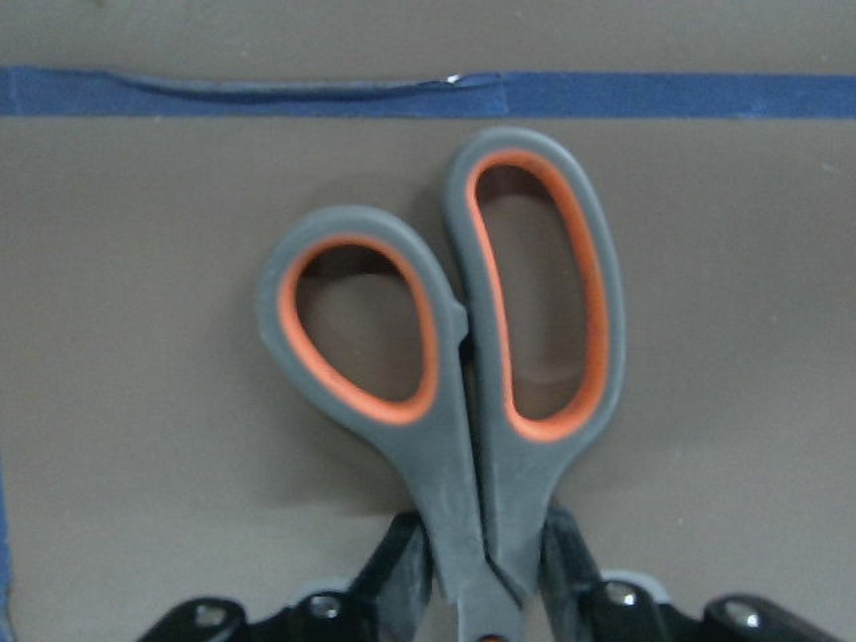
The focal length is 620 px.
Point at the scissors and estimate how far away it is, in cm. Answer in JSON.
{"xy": [479, 475], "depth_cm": 14.0}
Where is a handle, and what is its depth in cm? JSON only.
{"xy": [527, 451], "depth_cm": 13.8}
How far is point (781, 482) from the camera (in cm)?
15.8
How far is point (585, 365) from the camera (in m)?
0.149
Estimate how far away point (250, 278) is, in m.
0.138
